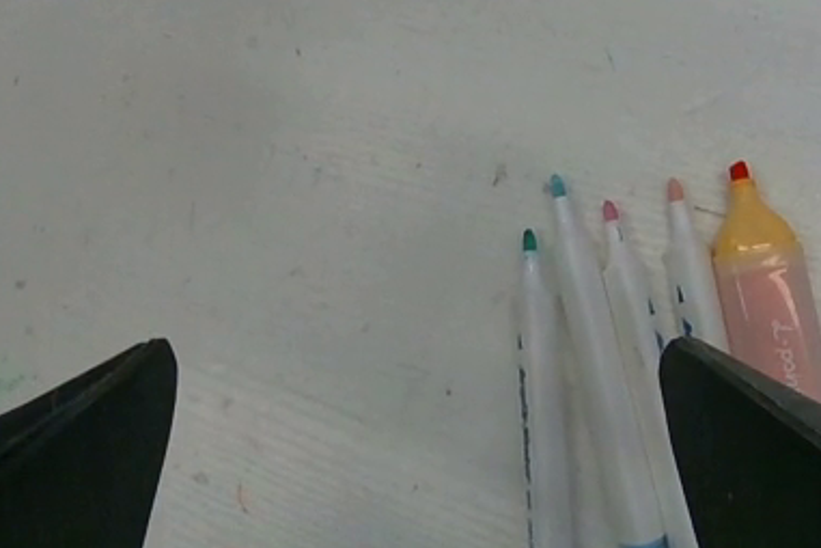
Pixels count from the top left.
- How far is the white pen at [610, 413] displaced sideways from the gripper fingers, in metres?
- Right by 0.05 metres.
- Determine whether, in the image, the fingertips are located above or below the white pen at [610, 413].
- Above.
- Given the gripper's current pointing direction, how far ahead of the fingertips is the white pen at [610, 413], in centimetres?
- ~3 centimetres.
